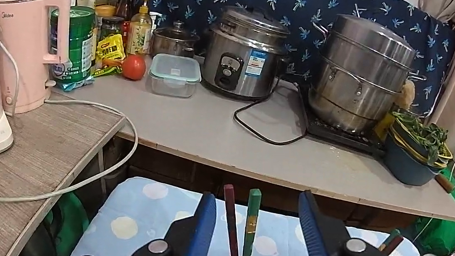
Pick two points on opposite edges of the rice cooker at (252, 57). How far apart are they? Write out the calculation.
Real size ≈ 23.7 cm
Edge pixels: (208, 45), (281, 65)
Size in the image = √((281 - 208)² + (65 - 45)²) = 76 px
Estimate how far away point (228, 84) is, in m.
0.752
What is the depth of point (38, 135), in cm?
35.3
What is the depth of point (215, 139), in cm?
58.7
